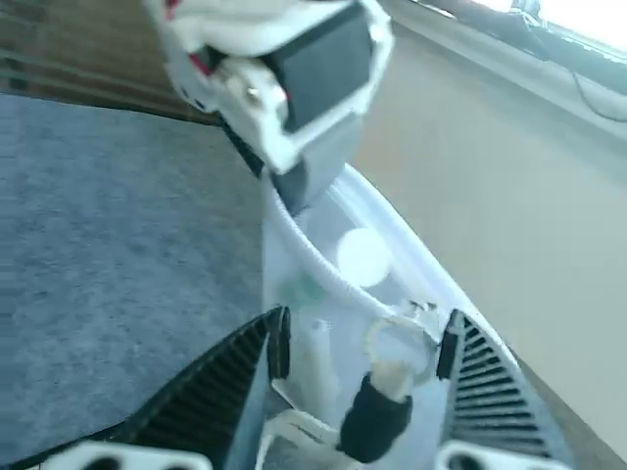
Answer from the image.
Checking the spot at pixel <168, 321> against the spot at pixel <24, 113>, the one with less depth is the spot at pixel <168, 321>.
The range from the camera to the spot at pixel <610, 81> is 37 cm.
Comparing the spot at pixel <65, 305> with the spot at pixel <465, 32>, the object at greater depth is the spot at pixel <465, 32>.
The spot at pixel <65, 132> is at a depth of 48 cm.
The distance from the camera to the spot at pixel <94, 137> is 50 cm.
